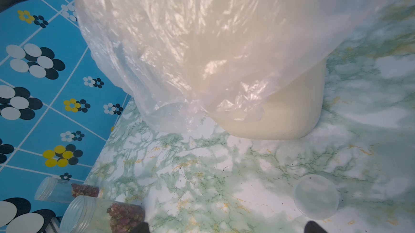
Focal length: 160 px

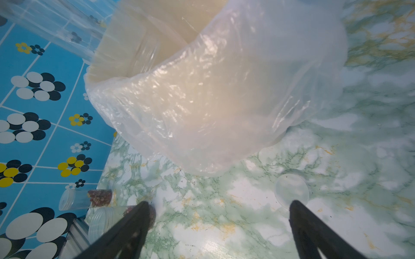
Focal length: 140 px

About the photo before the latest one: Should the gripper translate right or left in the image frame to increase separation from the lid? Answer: Left.
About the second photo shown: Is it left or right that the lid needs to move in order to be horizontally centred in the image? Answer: Right.
